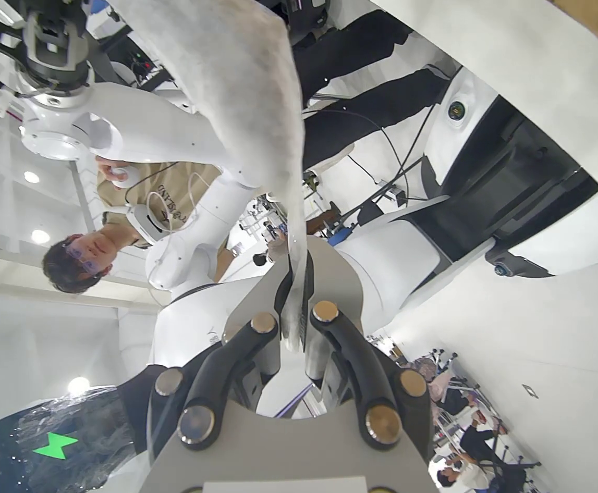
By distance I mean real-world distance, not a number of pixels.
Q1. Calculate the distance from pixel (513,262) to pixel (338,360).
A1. 102.7 cm

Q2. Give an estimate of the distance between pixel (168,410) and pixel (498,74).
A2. 42.5 cm

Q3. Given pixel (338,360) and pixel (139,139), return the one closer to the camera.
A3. Pixel (338,360)

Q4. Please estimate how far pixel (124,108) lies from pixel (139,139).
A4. 4.5 cm

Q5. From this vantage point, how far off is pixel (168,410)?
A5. 6.5 cm

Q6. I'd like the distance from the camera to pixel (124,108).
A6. 32.6 cm

